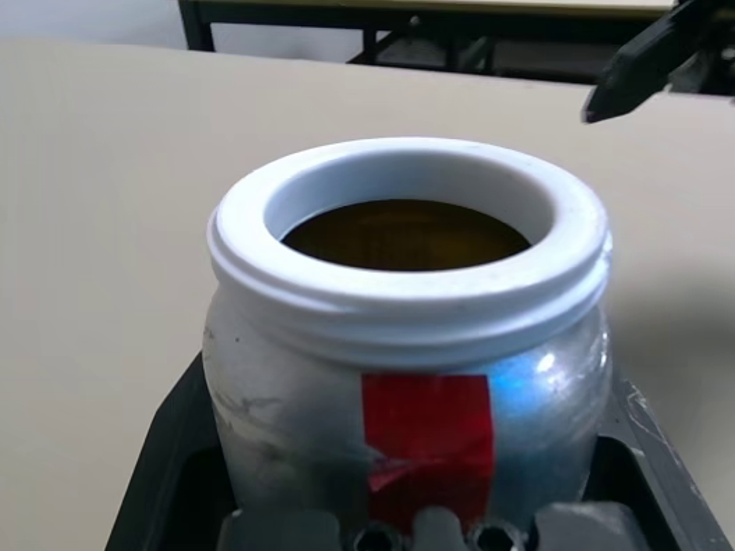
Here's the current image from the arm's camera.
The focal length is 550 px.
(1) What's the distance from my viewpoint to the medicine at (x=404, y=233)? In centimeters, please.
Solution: Roughly 10.0 centimeters.
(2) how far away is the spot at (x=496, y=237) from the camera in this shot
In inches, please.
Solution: The depth is 3.8 inches.
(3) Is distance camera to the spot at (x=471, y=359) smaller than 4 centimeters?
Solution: No
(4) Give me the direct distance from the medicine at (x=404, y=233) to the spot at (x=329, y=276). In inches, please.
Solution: approx 1.5 inches
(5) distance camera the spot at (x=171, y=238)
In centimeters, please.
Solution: Looks like 36.5 centimeters.
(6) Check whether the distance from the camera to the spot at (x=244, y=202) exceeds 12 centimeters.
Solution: No
